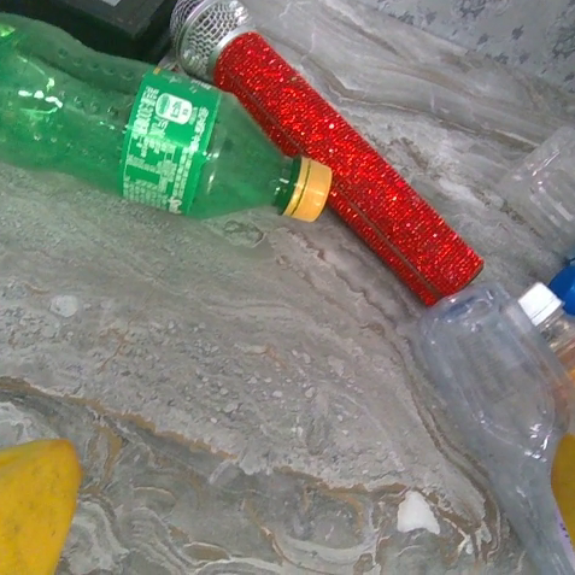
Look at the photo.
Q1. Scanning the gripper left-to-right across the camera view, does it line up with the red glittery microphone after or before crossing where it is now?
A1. Before.

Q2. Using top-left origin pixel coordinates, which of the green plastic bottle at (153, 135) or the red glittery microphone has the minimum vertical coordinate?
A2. The red glittery microphone.

